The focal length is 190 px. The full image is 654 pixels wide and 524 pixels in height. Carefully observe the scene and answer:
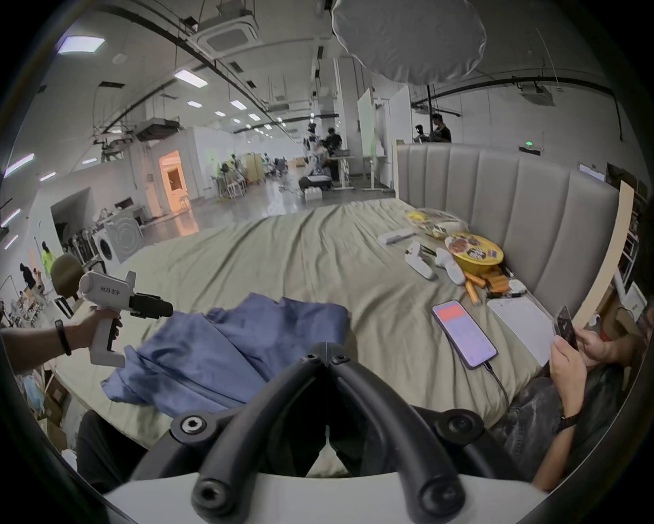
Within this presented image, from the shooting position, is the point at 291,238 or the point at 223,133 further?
the point at 223,133

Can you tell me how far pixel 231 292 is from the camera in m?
0.49

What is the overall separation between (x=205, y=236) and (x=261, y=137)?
280.87 inches

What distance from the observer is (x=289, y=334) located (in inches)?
14.16

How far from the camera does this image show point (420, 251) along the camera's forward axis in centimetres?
50.1

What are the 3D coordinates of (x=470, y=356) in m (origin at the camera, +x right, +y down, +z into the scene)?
(0.253, 0.167, 0.255)

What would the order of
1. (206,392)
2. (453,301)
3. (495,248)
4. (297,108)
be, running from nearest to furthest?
1. (206,392)
2. (453,301)
3. (495,248)
4. (297,108)

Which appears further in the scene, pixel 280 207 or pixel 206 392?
pixel 280 207

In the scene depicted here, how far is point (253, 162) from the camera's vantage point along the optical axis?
6.14 m

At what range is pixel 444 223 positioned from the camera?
1.815ft

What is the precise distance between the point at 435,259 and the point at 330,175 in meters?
4.21

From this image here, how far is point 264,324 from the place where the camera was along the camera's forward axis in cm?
38.7

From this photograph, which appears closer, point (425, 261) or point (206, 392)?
point (206, 392)

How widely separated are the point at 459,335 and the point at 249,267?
602 mm

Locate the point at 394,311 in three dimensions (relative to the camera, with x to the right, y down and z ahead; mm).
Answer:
(142, 104, 383)

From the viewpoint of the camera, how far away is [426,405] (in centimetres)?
21.1

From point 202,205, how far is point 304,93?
18.068 ft

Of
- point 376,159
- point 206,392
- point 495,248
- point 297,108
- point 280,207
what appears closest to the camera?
point 206,392

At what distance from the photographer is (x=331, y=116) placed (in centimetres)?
579.7

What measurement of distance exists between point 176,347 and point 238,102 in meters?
8.27

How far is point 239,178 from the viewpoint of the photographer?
5.63 metres

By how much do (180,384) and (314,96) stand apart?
8.18 m

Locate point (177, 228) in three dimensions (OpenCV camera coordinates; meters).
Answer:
(-3.380, -0.757, 3.495)
